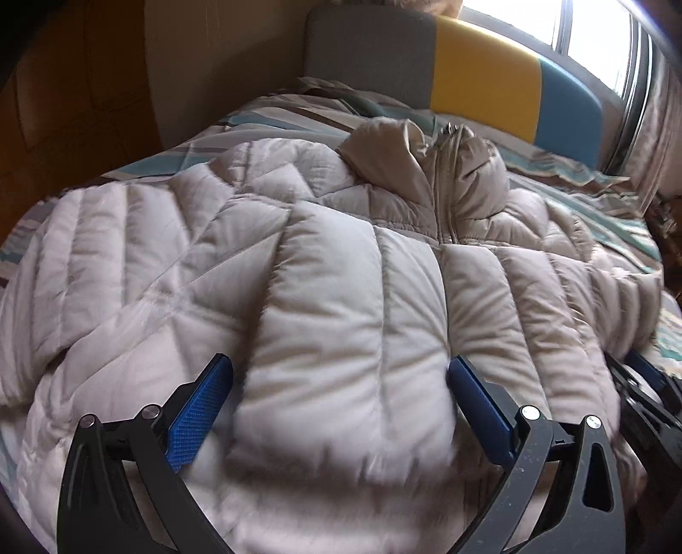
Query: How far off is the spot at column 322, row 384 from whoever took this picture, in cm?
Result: 8.2 cm
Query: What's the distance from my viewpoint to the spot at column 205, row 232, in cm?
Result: 14.0 cm
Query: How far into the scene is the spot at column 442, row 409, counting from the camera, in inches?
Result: 3.4 in
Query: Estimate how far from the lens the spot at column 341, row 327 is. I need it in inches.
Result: 3.8 in
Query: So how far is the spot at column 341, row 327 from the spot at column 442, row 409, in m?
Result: 0.050 m
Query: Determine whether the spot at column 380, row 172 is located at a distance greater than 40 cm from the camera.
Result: No
